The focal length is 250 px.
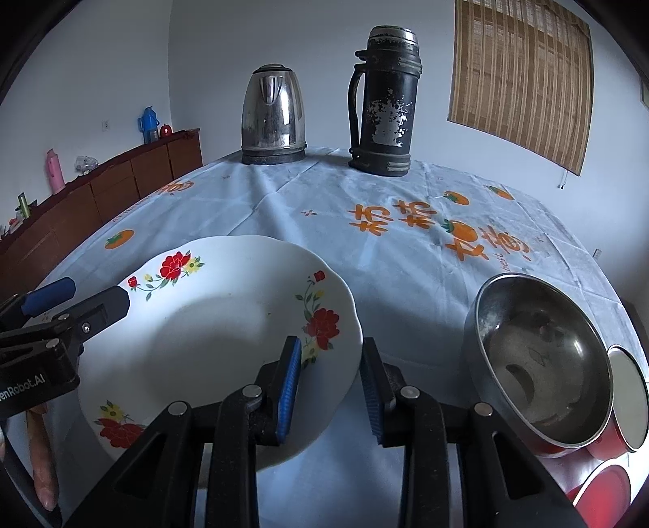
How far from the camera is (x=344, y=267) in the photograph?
0.234m

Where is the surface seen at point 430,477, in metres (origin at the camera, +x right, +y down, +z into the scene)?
(0.024, 0.046, 0.041)

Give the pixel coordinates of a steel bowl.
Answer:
[540,358]

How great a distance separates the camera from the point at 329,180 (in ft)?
1.379

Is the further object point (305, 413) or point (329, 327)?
point (329, 327)

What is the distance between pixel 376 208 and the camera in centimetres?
33.6

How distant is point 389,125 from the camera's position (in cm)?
40.0

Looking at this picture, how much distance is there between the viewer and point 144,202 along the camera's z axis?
0.366 metres

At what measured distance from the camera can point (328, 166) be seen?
0.494 m

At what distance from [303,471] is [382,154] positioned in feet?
1.642

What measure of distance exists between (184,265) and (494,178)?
1917 millimetres

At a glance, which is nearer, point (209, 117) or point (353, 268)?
point (353, 268)

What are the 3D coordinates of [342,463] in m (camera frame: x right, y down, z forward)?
(0.008, 0.098, 0.107)

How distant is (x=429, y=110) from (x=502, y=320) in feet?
5.631

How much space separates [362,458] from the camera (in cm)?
10.9

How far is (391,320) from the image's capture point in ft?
0.613

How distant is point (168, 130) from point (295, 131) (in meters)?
2.106
